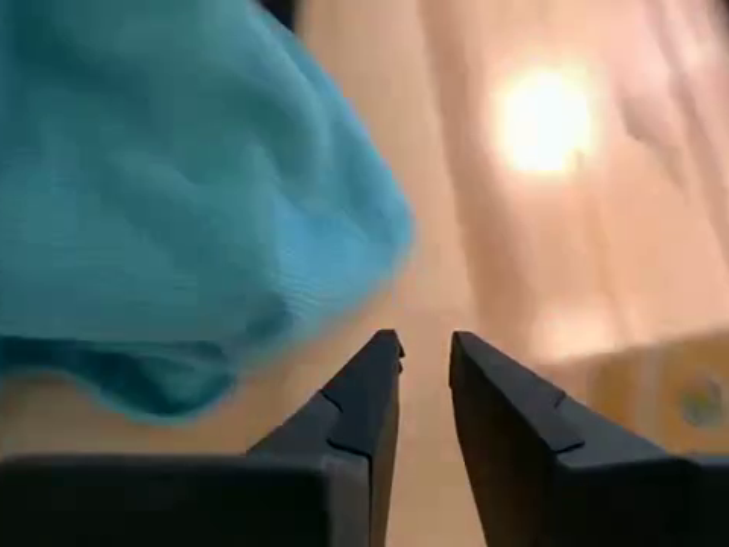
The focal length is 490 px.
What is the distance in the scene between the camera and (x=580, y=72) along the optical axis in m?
0.29

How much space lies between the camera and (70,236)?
0.11 m

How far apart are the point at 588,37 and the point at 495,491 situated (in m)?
0.31

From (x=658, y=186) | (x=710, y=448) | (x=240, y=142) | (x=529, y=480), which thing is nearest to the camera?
(x=529, y=480)

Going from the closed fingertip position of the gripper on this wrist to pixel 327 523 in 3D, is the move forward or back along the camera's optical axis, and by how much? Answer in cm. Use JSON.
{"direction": "back", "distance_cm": 7.1}

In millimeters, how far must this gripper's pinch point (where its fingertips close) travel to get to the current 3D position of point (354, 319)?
77

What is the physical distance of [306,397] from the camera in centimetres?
16.8

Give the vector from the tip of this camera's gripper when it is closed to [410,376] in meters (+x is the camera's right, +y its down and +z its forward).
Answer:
(0.002, 0.020, 0.078)

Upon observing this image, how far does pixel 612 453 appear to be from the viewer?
5.7cm

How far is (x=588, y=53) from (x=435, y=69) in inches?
4.82

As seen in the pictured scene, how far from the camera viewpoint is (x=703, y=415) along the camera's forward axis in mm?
164

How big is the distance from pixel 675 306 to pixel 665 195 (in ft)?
0.23

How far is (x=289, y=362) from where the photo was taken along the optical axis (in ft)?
0.56

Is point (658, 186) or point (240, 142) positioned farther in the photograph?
point (658, 186)

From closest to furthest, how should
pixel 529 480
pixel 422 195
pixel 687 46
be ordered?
pixel 529 480 < pixel 422 195 < pixel 687 46

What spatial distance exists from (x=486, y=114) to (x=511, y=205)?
4.9cm

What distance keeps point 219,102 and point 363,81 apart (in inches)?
4.20

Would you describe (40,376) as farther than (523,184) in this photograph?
No

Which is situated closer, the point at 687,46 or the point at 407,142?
the point at 407,142

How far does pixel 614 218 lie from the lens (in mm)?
261

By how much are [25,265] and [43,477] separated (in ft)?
0.29

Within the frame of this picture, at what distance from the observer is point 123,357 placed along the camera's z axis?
0.15 m

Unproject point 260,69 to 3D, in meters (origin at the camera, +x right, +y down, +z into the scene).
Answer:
(-0.026, -0.052, 0.128)

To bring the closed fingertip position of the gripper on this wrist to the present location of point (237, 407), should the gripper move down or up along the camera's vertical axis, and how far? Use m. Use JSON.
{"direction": "down", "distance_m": 0.024}

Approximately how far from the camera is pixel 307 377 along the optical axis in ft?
0.56

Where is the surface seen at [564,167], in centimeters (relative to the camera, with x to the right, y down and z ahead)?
(10.5, -5.5, 25.6)

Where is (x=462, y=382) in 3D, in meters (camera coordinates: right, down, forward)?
(0.019, 0.020, 0.093)
